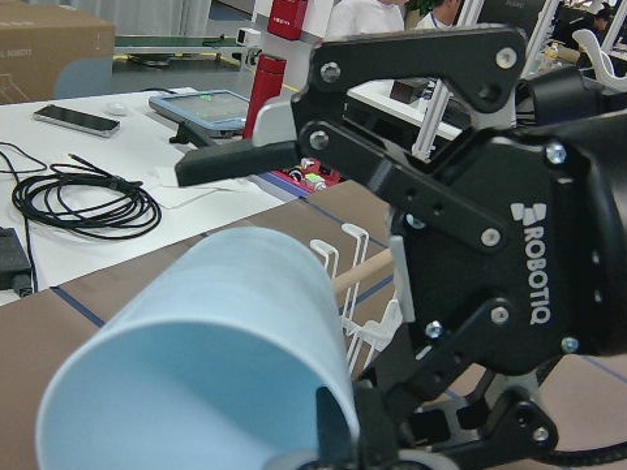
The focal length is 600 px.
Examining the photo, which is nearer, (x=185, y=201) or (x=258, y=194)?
(x=185, y=201)

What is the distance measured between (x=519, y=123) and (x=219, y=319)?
147 millimetres

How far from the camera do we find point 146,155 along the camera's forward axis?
1249 millimetres

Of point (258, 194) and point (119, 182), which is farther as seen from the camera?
point (258, 194)

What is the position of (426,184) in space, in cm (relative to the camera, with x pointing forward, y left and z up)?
(17.0, -3.2, 1.4)

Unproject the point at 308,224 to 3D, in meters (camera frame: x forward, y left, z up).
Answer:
(0.999, 0.009, 0.017)

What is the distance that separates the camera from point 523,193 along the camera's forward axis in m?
0.17

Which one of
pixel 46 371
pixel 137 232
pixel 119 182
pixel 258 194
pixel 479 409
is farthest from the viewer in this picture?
pixel 258 194

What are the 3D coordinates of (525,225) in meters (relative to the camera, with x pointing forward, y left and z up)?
(0.178, -0.063, 0.003)

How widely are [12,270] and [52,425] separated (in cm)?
71.2

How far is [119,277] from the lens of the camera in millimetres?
745

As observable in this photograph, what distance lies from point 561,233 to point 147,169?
109.4 centimetres

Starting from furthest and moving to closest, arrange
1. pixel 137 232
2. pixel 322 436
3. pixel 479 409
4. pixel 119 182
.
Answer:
pixel 119 182, pixel 137 232, pixel 479 409, pixel 322 436

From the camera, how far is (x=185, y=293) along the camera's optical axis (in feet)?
0.50

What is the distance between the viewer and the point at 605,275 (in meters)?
0.17

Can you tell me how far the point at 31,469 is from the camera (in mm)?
499

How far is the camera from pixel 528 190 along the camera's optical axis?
175 millimetres

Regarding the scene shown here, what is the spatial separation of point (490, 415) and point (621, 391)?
0.71 m

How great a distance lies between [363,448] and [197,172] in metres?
0.09

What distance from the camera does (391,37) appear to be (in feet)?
0.53

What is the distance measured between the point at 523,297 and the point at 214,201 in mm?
997

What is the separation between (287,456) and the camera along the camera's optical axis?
13.3cm

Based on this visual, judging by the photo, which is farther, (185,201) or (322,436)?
(185,201)
